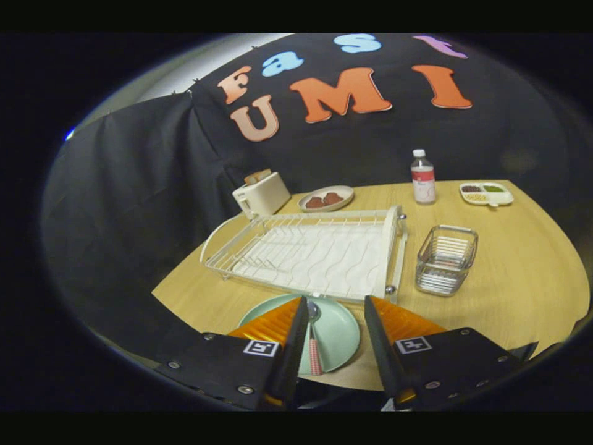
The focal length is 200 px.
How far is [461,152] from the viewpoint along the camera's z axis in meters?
0.488

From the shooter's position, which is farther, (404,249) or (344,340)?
(404,249)

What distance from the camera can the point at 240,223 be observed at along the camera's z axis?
0.842 metres

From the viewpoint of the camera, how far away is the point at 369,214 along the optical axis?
1.466 ft

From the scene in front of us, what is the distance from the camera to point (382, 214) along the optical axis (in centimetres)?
43.3

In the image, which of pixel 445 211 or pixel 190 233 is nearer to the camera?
pixel 445 211

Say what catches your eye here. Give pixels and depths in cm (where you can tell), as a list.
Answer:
- small plate [327,198]: 69.1 cm
- pale green plate [337,334]: 25.4 cm
- wire basket [446,259]
- wooden bench [519,278]
- clear bottle [422,177]
- white wire dish rack [309,251]

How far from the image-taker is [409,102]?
49.4 cm

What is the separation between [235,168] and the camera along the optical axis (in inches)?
42.94

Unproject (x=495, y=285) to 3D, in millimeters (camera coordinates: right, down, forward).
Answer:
(327, 119, 196)

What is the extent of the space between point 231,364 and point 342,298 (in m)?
0.261

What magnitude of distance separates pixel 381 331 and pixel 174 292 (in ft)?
2.247

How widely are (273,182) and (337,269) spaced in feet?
1.677

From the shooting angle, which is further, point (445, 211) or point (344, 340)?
point (445, 211)

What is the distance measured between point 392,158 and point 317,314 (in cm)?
64.7

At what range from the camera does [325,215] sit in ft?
1.699

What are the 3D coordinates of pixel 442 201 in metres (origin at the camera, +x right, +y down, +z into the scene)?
(0.397, -0.073, 0.450)

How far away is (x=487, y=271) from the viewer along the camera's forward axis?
0.228 m
